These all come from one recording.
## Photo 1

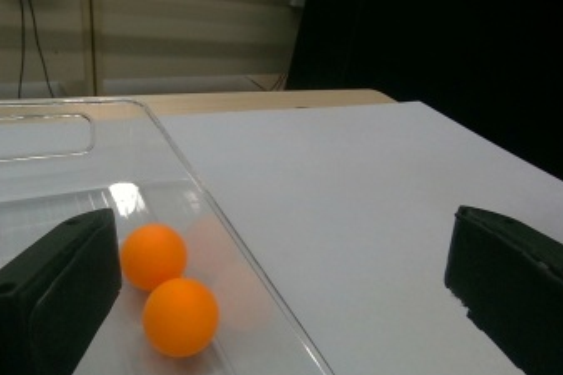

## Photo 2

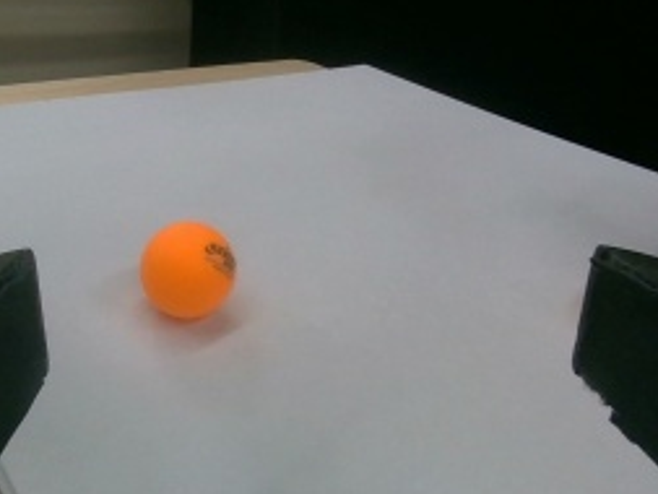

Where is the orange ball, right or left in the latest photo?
Left.
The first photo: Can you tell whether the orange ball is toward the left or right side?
Left.
